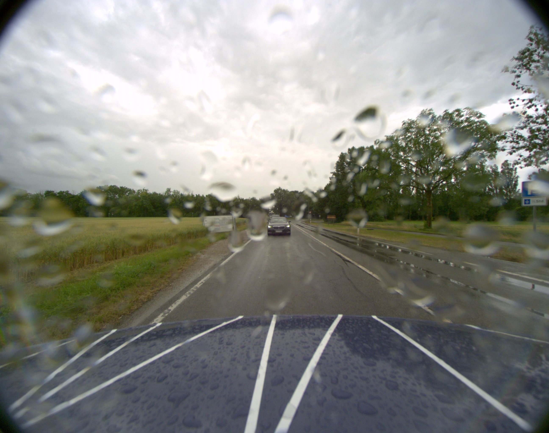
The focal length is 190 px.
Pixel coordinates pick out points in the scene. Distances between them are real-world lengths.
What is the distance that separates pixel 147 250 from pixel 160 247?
3.54ft

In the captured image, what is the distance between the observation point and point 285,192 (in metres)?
74.1

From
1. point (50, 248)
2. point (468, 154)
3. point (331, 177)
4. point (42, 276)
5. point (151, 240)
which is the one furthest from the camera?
point (331, 177)

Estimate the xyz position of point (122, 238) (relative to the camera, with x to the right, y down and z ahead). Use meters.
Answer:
(-7.56, 0.98, 9.55)

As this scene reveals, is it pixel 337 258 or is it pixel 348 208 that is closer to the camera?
pixel 337 258

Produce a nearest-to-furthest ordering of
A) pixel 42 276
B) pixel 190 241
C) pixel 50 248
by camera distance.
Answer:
1. pixel 42 276
2. pixel 50 248
3. pixel 190 241

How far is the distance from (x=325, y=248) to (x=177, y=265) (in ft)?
21.6

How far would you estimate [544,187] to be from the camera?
6.79 meters

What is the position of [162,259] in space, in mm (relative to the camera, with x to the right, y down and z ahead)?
(-4290, 1565, 7343)

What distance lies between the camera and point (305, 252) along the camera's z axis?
848 cm

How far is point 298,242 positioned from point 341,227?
17568mm

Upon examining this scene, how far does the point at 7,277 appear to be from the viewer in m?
5.15

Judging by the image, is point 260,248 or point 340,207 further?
point 340,207

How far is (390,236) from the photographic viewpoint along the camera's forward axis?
54.4 feet

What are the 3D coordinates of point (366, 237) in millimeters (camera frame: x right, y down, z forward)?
(6858, 1448, 14553)

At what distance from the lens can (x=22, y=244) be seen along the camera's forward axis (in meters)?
7.03

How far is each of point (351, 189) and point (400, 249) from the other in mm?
27290

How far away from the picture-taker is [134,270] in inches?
237

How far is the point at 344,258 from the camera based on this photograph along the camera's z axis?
717 centimetres

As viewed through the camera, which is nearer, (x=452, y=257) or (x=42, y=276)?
(x=42, y=276)

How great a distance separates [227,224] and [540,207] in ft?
66.5

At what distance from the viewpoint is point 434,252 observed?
8991 mm

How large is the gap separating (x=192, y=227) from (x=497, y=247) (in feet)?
67.8
